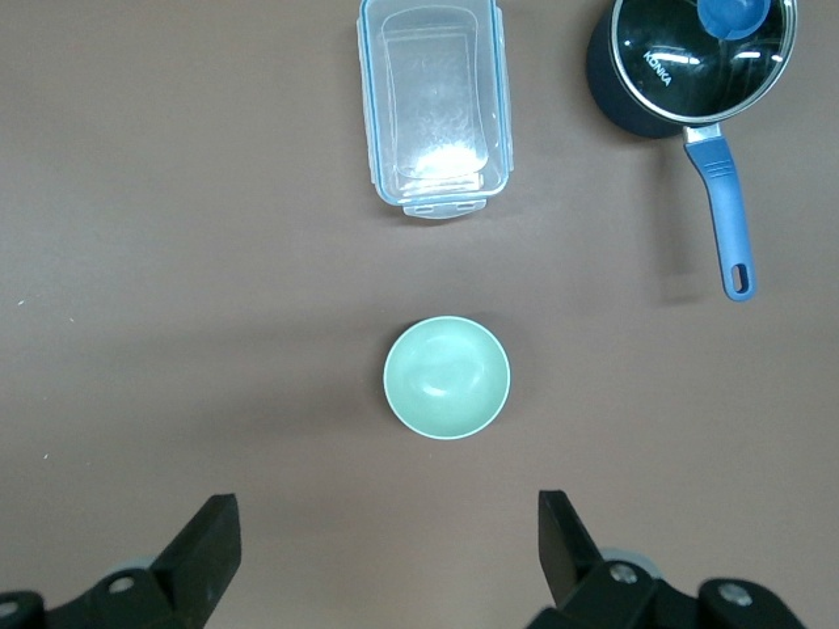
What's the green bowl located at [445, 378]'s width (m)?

It measures about 0.137 metres.

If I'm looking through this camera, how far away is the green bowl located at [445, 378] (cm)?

The depth is 58.1 centimetres.

